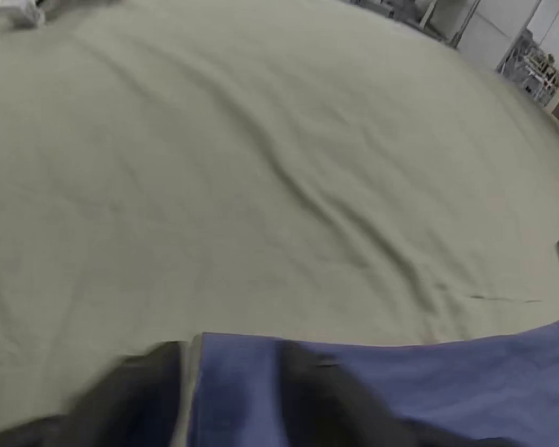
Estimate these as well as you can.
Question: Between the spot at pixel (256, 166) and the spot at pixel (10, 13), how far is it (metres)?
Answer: 0.446 metres.

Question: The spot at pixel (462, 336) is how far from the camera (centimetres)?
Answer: 21.7 centimetres.

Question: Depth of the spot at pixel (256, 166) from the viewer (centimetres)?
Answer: 23.2 centimetres.

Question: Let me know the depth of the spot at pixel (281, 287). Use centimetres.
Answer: 18.3 centimetres.

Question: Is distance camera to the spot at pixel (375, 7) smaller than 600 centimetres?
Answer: Yep.

